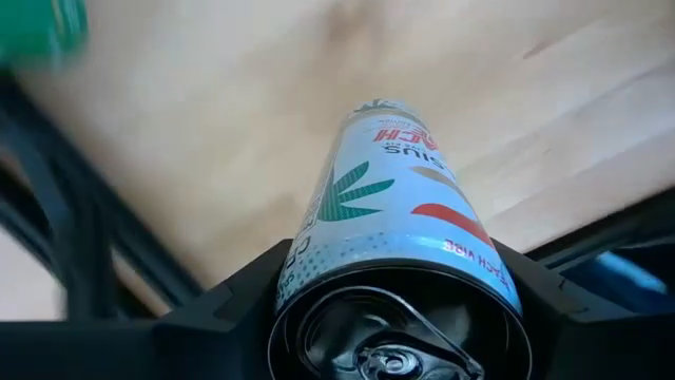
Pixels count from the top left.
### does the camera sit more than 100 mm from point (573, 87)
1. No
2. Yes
2. Yes

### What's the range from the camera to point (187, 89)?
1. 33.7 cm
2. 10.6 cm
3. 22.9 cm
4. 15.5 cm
3. 22.9 cm

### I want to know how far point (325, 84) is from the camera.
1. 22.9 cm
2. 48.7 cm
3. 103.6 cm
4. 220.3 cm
1. 22.9 cm

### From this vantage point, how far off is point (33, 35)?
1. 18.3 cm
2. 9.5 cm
1. 18.3 cm

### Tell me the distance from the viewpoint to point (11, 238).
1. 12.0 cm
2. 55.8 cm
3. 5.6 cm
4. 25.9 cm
4. 25.9 cm

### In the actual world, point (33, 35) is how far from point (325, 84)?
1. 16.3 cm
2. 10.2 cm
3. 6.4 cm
1. 16.3 cm

